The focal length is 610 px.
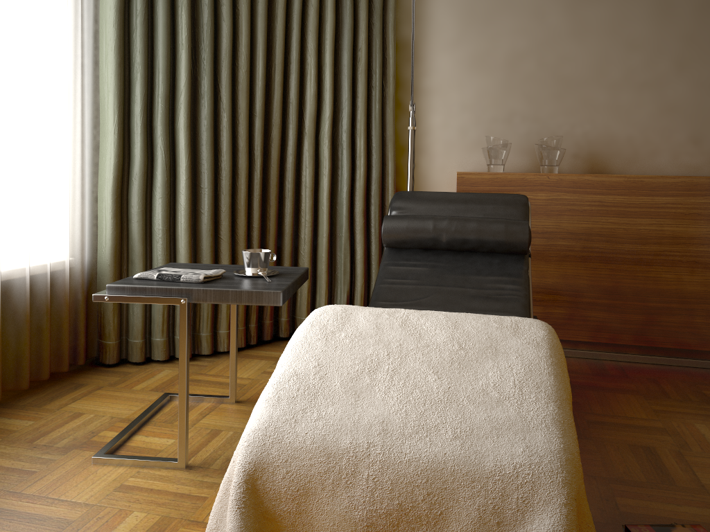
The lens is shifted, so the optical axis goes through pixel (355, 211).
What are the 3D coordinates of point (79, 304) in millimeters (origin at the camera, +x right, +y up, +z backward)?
(-1149, -390, -2552)

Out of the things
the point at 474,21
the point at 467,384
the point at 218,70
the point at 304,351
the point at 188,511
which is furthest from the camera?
the point at 474,21

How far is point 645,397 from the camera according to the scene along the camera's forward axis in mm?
2446

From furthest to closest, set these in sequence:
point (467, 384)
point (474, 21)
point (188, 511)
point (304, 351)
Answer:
point (474, 21), point (188, 511), point (304, 351), point (467, 384)

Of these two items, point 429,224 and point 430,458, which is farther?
point 429,224

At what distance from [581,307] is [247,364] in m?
1.61

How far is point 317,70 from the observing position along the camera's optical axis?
3.21 metres

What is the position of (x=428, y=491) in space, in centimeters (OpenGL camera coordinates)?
(12, -47, -104)

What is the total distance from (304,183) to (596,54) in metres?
1.73

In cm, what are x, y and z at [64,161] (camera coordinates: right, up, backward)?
(-115, 20, -243)

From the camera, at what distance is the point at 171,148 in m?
2.78

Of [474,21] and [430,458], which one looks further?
[474,21]

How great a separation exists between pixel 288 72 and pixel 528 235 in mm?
1498

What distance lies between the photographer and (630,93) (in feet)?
10.8

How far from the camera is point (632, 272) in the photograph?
9.55 ft

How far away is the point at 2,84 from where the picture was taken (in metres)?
2.16

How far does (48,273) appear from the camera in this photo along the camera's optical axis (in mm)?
2356

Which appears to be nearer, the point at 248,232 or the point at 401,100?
the point at 248,232

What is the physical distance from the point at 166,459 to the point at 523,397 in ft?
3.64

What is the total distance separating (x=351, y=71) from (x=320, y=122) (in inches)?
12.6

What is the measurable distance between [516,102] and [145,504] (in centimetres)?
272

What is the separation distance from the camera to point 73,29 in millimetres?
2508

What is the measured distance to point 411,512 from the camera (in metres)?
1.03
